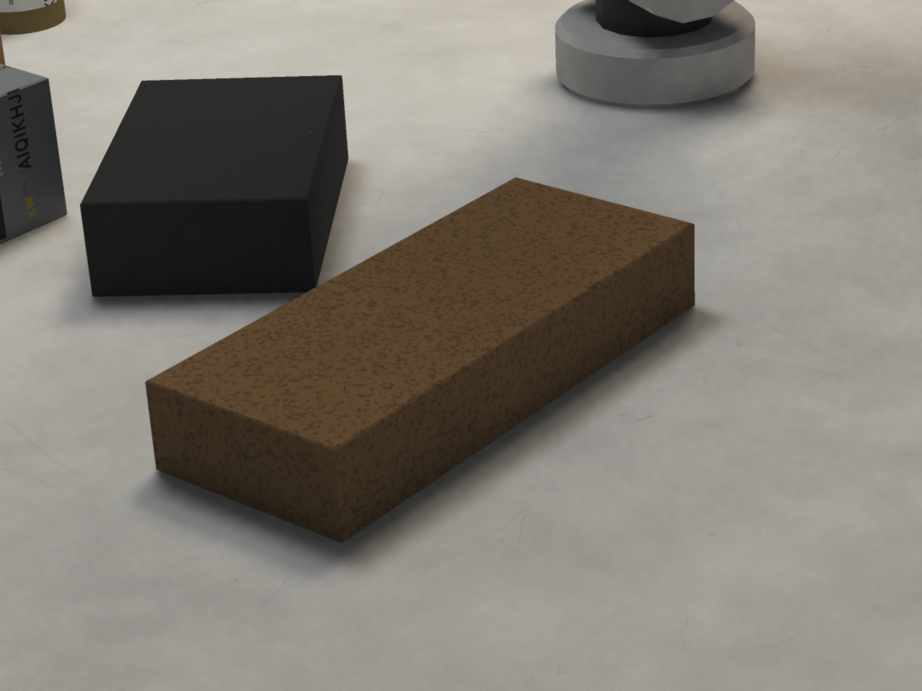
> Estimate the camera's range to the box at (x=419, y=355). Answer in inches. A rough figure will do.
The camera is 37 in from the box at (x=419, y=355).
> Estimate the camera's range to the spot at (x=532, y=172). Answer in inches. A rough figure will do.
The camera is 48 in from the spot at (x=532, y=172).
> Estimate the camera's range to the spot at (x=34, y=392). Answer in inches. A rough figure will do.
The camera is 40 in from the spot at (x=34, y=392).
